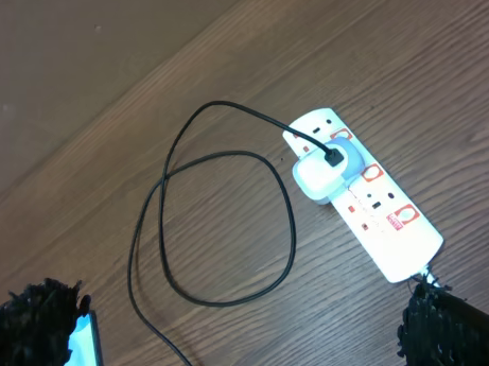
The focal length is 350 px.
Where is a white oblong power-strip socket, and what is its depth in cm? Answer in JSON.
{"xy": [397, 233], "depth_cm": 33.1}
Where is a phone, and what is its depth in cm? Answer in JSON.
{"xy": [83, 340], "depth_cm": 46.5}
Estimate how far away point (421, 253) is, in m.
0.318
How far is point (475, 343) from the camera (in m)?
0.069
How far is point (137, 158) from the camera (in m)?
0.534
